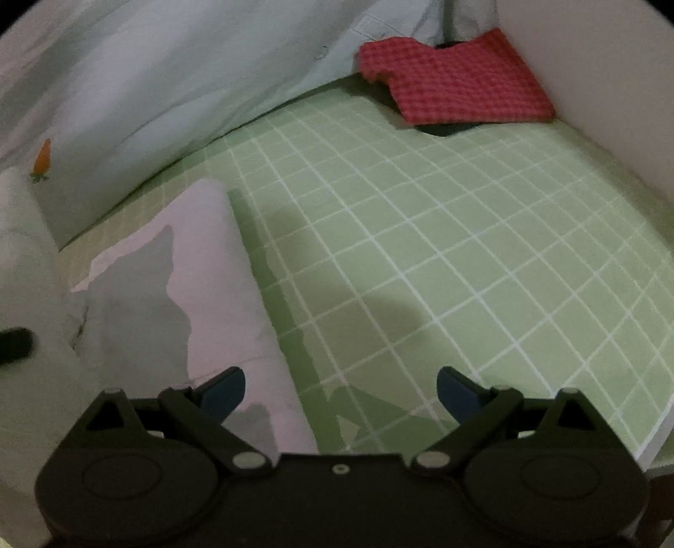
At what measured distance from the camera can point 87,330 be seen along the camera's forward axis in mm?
250

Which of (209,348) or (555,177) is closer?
(209,348)

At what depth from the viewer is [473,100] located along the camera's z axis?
0.317m

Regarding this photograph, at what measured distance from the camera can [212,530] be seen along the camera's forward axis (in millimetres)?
36

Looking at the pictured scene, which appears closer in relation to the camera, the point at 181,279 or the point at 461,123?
the point at 181,279

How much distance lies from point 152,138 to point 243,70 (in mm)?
154

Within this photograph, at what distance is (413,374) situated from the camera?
0.186 meters

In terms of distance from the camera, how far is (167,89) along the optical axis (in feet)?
0.946

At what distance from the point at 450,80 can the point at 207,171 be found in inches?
13.62

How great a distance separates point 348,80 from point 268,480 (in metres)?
0.587

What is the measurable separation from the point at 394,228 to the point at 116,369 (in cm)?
27.1

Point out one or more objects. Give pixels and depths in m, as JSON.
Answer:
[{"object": "green grid mat", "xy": [442, 253], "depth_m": 0.233}]

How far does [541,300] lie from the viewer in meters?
0.199

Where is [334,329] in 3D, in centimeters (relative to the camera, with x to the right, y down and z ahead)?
(-0.6, 2.3, 21.1)

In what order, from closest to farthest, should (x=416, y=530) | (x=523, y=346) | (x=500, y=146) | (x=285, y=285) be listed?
(x=416, y=530) < (x=523, y=346) < (x=285, y=285) < (x=500, y=146)

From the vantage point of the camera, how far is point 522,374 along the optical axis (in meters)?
0.172

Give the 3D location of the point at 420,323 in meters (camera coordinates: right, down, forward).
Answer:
(0.051, 0.019, 0.204)

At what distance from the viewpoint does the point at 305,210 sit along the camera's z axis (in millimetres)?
283
